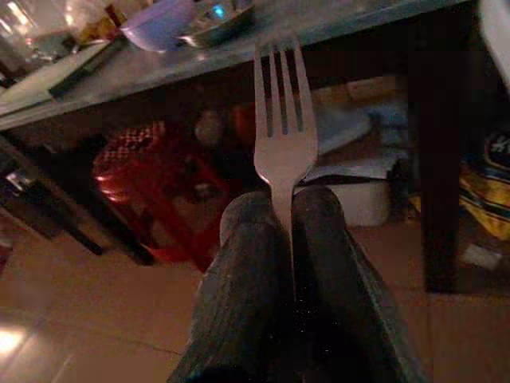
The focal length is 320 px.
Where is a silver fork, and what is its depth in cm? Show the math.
Location: (285, 157)
Endpoints: (256, 168), (310, 168)
Size in pixels = 310 - 256 = 54 px
True size: about 1.8 cm
Distance from the camera = focal length * true size / size in pixels = 320 * 1.8 / 54 = 10.7 cm
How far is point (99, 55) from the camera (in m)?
0.709
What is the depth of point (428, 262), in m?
0.679
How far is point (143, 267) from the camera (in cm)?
126.5
